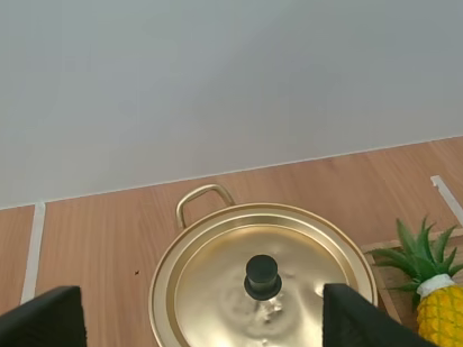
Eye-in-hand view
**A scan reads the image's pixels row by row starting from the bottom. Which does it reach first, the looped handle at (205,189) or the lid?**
the lid

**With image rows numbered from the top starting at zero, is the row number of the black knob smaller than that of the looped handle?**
no

